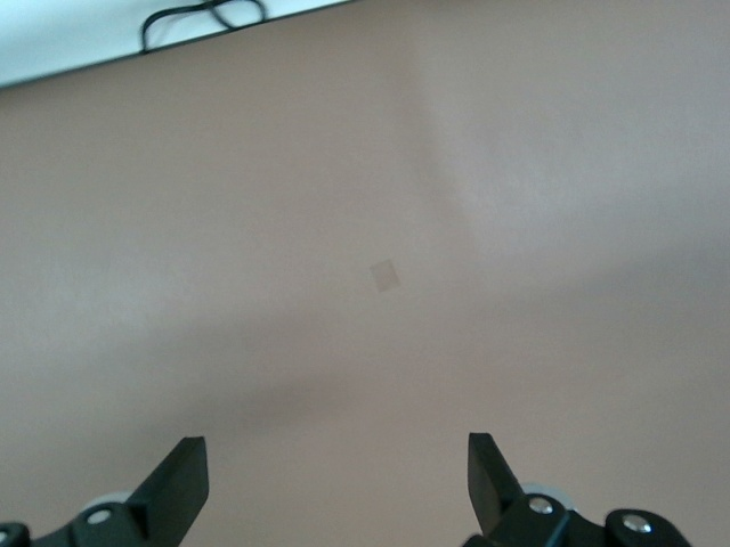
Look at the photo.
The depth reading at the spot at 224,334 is 46.9 centimeters.
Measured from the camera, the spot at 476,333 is 47.2 centimeters away.
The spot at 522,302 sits 47.0 centimeters from the camera.
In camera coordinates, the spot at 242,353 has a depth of 47.0 centimeters.
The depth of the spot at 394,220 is 46.3 centimeters.
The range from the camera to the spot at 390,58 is 45.1 centimeters.
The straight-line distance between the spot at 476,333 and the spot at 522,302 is 6.0 centimeters.
